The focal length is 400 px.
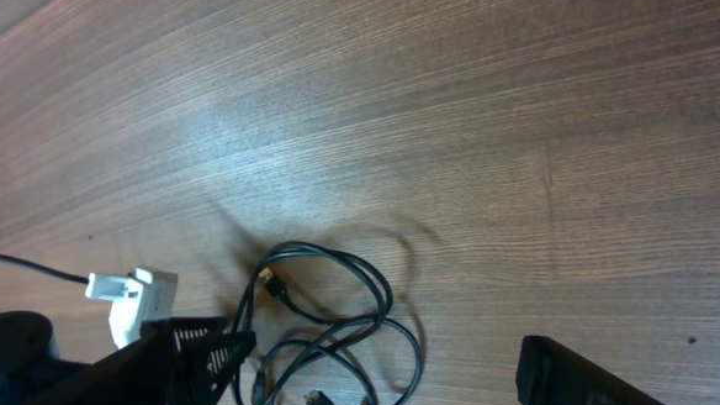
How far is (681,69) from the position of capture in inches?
10.02

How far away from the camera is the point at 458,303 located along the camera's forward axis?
331 millimetres

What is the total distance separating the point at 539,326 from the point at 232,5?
0.384 metres

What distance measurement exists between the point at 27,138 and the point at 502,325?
61.6cm

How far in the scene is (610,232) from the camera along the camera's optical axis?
282 millimetres

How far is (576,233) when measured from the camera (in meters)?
0.290

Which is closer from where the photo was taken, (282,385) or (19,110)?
(282,385)

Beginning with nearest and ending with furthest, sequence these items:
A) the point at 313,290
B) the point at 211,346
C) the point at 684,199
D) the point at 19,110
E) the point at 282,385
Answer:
1. the point at 684,199
2. the point at 211,346
3. the point at 313,290
4. the point at 282,385
5. the point at 19,110

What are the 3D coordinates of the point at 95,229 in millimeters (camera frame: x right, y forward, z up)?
(-332, 491, -33)

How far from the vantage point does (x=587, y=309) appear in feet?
0.967

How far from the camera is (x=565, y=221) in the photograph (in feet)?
0.958

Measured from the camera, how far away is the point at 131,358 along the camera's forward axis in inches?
2.99

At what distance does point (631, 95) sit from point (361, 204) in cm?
20.9

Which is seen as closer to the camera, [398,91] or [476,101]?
[476,101]

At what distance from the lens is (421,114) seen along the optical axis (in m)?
0.320

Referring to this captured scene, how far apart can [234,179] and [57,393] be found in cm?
34.9

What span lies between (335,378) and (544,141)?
0.284 m

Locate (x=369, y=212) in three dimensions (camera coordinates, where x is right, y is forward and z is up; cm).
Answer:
(0.8, 34.9, -0.9)

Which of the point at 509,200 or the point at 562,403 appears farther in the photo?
the point at 509,200

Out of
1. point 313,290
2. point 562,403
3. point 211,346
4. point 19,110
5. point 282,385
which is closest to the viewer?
point 562,403

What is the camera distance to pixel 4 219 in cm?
56.5

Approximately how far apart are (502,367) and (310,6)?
0.340 metres

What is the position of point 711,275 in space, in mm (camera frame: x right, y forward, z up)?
(231, 264, -48)
